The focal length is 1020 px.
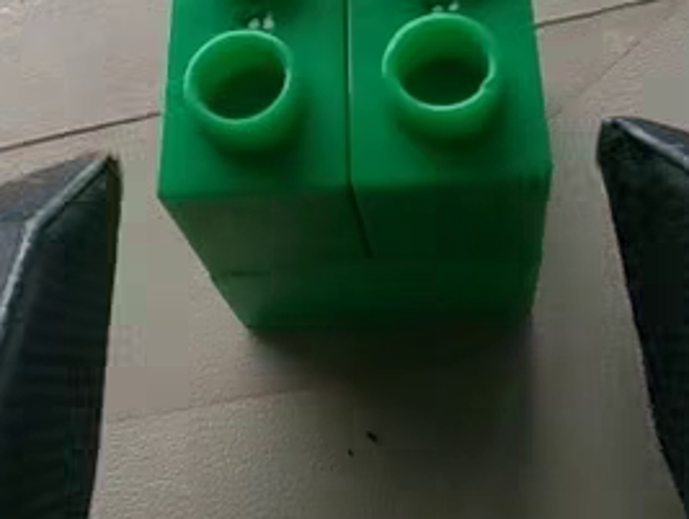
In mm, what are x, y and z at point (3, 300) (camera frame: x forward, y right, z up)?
(69, -23, -3)

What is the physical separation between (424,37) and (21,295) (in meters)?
0.039

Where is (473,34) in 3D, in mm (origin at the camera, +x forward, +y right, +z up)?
(83, 11, 19)

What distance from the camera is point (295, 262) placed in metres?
0.098

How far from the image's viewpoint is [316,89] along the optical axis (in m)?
0.088

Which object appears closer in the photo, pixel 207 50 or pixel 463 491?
pixel 207 50

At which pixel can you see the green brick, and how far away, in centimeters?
(359, 89), 8.7 centimeters

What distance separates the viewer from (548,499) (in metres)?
0.105

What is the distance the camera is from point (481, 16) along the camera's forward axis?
89 millimetres

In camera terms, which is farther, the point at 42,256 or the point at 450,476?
the point at 450,476

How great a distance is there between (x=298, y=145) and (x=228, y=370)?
0.036m

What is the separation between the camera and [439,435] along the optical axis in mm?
108

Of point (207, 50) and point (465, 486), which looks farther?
point (465, 486)

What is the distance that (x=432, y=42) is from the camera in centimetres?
8.5

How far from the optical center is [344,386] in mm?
111

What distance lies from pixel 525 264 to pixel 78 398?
0.141ft

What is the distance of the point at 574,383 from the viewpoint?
109 millimetres
